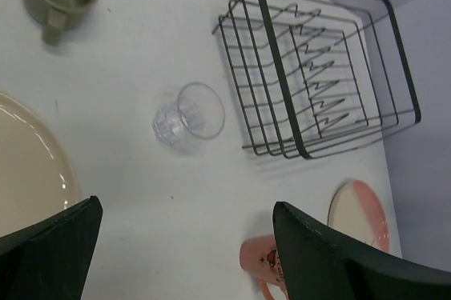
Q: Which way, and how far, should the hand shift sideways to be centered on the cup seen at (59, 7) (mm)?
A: left by 123
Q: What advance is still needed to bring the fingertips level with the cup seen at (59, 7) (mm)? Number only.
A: 210
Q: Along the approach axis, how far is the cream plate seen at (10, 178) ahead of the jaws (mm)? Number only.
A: 87
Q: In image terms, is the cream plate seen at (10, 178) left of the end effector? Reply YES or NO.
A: YES
